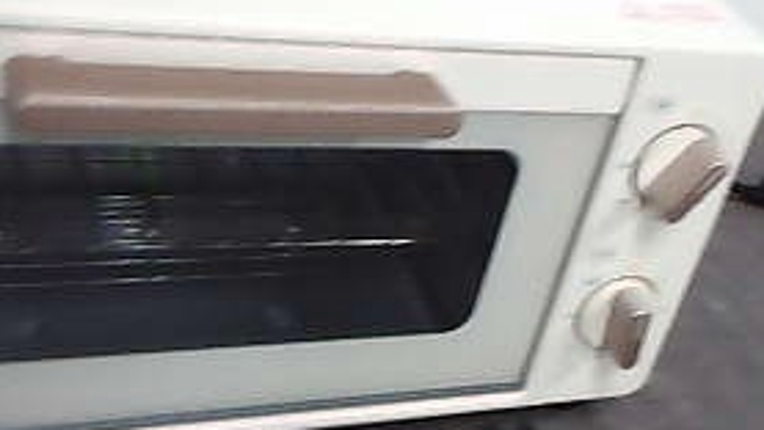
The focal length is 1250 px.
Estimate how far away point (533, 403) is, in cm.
54.9
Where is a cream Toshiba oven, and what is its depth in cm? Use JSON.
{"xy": [106, 122], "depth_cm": 35.3}
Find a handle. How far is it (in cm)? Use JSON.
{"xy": [56, 95], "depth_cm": 34.3}
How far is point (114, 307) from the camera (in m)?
0.434
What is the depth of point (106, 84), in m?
0.355
